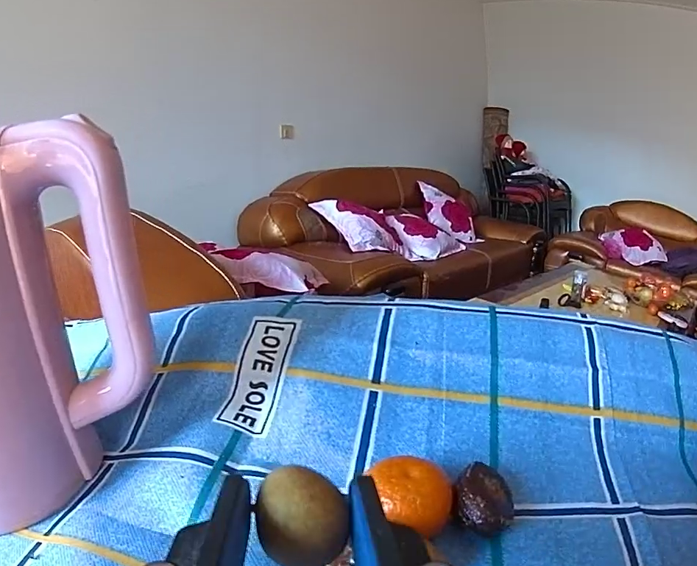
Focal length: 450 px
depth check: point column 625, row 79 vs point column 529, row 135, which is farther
Point column 529, row 135.
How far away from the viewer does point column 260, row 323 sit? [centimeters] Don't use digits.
Thirty-three centimetres.
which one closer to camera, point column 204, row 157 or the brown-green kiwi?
The brown-green kiwi.
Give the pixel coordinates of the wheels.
Wheels not visible.
